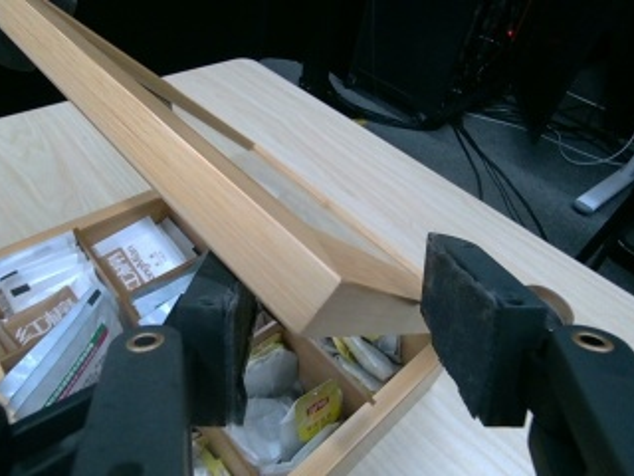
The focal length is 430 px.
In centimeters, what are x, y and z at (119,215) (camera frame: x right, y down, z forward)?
(-14.0, -1.6, 30.1)

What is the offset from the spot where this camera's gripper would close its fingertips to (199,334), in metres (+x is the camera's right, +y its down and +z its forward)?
(-0.024, 0.009, -0.043)

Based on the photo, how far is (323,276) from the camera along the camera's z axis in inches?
2.84

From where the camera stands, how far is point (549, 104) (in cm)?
156.0

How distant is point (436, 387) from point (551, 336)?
10.87 inches

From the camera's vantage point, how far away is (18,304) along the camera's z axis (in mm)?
262

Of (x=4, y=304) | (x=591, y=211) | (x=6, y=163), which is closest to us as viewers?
(x=4, y=304)

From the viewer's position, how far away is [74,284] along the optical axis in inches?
10.68

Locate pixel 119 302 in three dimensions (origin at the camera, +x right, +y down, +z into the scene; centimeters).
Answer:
(-11.7, 3.8, 25.2)

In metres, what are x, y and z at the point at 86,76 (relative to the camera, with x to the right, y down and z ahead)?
(-0.055, -0.039, 0.100)

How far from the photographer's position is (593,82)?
1953 mm

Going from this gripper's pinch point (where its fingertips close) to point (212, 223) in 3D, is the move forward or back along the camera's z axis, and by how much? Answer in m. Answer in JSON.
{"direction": "back", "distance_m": 0.031}

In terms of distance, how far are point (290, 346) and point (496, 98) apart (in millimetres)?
2125

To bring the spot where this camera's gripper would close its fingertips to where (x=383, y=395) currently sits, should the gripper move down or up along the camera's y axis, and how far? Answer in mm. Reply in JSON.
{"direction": "down", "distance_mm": 78}

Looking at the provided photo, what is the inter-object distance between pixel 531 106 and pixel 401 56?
1.794ft

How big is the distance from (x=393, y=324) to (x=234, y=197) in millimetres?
59

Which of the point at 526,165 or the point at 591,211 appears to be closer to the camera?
the point at 591,211

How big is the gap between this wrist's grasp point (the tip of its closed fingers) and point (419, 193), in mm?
394

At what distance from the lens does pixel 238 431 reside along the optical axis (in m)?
0.22

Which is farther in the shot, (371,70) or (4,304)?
(371,70)

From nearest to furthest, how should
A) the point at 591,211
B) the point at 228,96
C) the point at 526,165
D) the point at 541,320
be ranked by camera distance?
1. the point at 541,320
2. the point at 228,96
3. the point at 591,211
4. the point at 526,165

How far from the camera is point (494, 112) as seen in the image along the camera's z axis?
2000mm

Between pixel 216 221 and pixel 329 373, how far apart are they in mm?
188

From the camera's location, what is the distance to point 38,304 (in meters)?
0.26

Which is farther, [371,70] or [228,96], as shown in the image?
[371,70]

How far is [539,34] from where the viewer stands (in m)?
1.84

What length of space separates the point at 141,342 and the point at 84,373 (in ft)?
0.62
